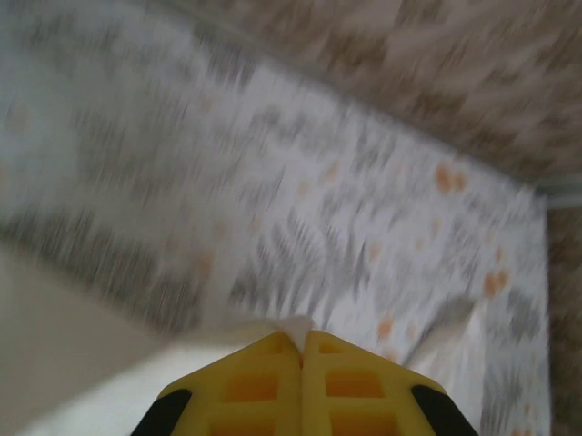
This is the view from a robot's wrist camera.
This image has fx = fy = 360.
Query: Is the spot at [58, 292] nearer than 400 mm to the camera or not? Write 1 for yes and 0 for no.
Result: 1
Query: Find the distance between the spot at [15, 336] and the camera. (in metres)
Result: About 0.190 m.
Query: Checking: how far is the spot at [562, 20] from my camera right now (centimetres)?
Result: 28.1 cm, roughly.
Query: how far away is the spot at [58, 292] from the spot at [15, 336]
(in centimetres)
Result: Roughly 2.9 cm in a straight line.
